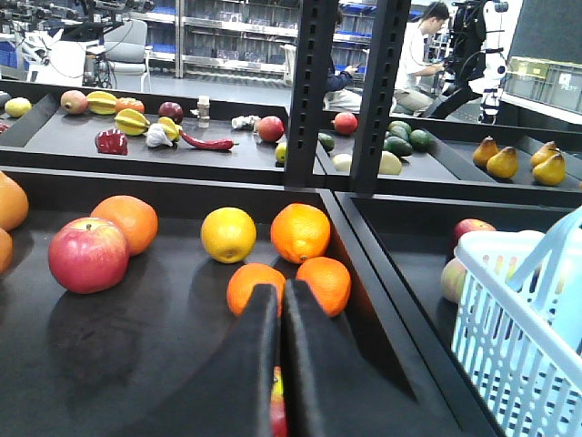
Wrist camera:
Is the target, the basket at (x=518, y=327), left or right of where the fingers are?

right

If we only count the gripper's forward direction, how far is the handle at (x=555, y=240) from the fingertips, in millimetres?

216

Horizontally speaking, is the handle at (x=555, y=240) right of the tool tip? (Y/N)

Y.

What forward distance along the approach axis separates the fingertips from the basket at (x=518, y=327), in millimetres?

225

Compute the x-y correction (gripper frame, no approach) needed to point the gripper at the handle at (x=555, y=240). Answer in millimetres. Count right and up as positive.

(221, -89)

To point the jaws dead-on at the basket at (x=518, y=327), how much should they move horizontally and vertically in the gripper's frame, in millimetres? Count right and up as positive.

(214, -179)

